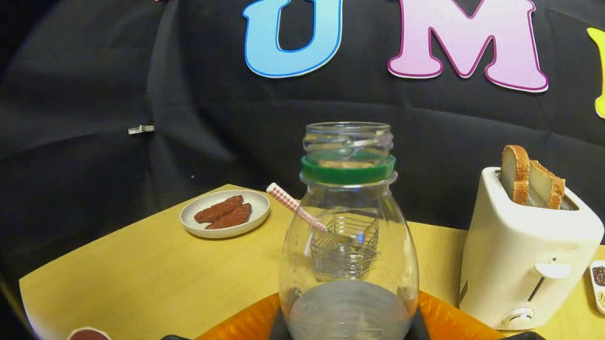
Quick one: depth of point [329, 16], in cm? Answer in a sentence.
In camera coordinates, point [329, 16] has a depth of 49.4 centimeters.

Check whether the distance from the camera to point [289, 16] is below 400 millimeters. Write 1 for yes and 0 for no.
0

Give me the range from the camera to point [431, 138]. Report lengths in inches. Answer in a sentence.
The depth of point [431, 138] is 17.6 inches.

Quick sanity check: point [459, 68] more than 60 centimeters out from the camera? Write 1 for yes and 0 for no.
0

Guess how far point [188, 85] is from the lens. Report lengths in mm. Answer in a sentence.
The camera is separated from point [188, 85] by 810 millimeters.

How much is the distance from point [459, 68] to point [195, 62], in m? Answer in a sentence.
The distance separating point [459, 68] and point [195, 62] is roughly 0.804 meters.

